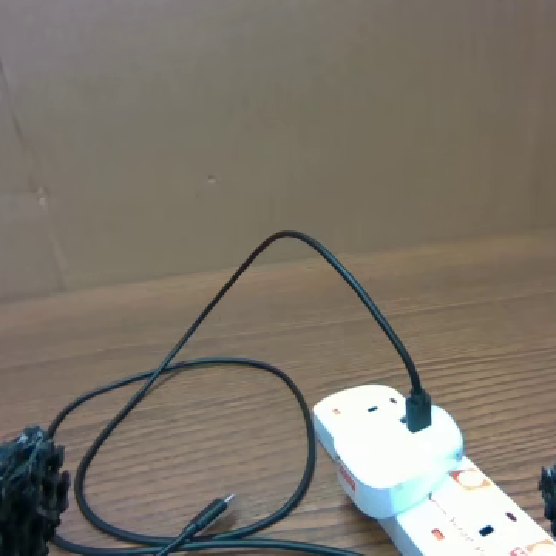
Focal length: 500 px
How much reach is still needed along the approach axis to get level with the white adapter near (393, 462)?
Answer: 12.9 centimetres from the fingertips.
To center the gripper on the white adapter near (393, 462), go left or right?
Answer: Right, no doubt.
Which way, up or down in the wrist camera picture, should the jaws move so they point straight at the white adapter near (393, 462)?
Answer: Go down.
